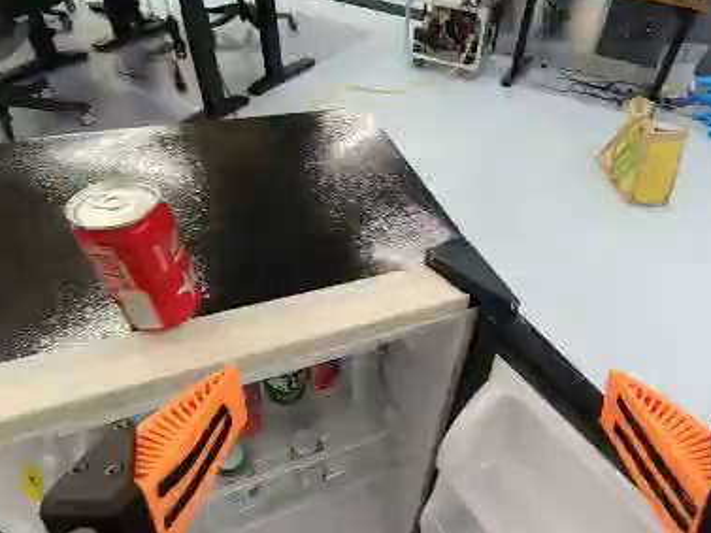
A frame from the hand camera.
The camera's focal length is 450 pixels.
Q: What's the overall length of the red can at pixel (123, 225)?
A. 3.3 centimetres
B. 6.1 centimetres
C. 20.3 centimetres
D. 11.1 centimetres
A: D
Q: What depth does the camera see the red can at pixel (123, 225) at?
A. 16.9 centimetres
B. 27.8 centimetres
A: B
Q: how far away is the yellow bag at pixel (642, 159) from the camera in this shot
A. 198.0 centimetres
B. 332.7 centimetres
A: A
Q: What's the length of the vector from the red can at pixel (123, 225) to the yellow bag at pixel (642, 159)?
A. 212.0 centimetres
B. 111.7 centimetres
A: A
